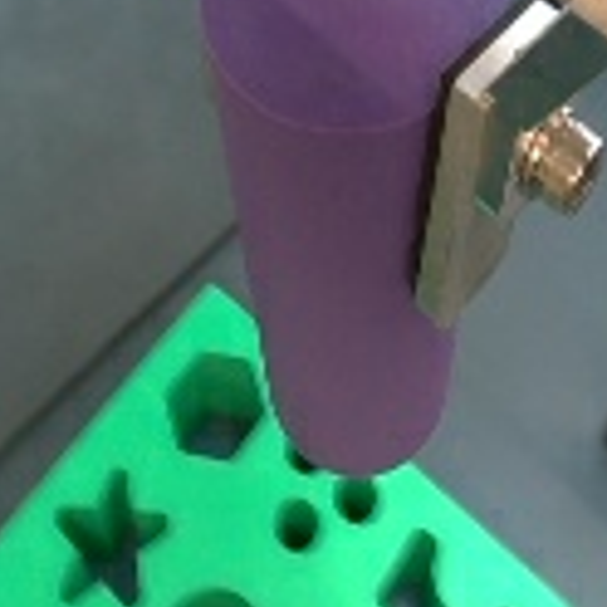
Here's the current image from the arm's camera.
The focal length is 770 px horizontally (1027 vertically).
**Is the camera more than 20 centimeters away from the purple cylinder peg seen at (330, 203)?**
Nope.

**What's the depth to the surface at (379, 511)?**
38.4 centimeters.

**Looking at this photo, what's the depth of the surface at (389, 584)?**
38.0 centimeters.

